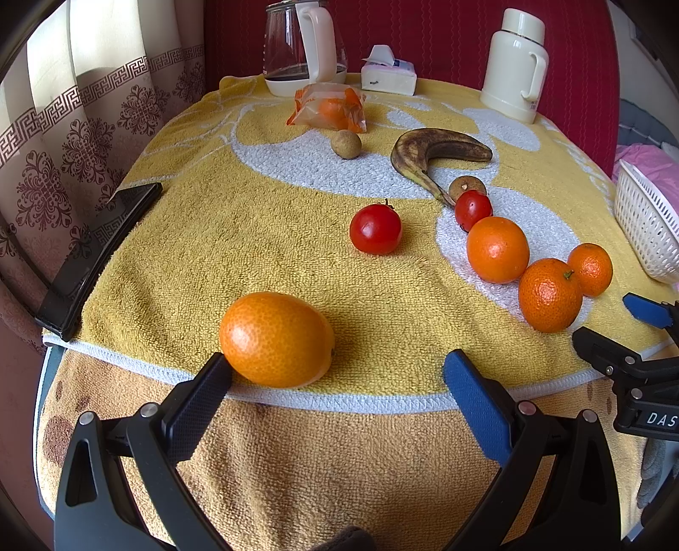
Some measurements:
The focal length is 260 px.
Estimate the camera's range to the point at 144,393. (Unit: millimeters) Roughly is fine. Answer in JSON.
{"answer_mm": 96}
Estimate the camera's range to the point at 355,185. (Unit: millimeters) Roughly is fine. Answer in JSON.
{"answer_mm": 188}
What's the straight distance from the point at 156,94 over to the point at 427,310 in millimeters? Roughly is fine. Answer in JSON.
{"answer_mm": 818}
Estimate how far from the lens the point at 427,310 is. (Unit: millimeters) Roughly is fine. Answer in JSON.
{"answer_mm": 121}
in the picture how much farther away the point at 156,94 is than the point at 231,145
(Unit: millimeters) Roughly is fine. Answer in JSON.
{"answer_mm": 211}
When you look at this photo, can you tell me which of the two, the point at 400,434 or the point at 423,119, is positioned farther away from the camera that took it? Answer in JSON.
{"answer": "point at 423,119"}
